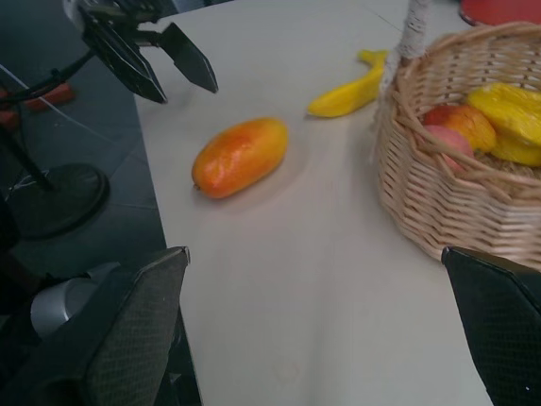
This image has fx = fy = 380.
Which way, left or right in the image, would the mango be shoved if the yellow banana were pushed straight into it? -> left
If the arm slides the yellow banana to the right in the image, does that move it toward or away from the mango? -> away from
